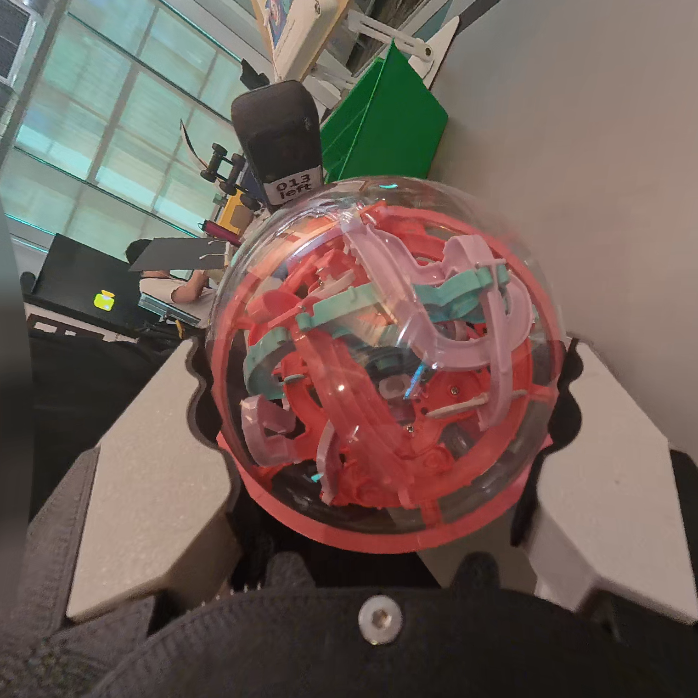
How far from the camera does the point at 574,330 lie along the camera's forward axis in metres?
0.209

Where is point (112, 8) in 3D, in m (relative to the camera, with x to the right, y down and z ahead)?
(-2.590, -3.805, 4.625)

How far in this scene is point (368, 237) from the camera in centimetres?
12.4

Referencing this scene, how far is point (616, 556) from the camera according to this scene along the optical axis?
0.181 ft

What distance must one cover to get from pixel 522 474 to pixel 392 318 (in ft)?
0.230

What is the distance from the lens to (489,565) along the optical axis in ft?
0.182

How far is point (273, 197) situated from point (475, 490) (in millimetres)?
224

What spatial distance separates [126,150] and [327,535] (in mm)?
6028

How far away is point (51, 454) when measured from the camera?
0.357 metres

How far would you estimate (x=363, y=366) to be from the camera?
4.74 inches

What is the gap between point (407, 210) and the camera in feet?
0.442

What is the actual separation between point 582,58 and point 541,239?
0.170 metres

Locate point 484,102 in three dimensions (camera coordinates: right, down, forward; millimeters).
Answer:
(152, -271, 405)

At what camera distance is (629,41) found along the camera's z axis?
0.256 metres

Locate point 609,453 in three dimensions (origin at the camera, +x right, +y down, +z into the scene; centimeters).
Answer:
(5.6, 2.3, 7.3)

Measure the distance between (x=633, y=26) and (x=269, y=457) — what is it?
0.381 m

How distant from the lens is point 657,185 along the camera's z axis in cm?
19.7

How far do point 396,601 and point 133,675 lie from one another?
0.107 ft
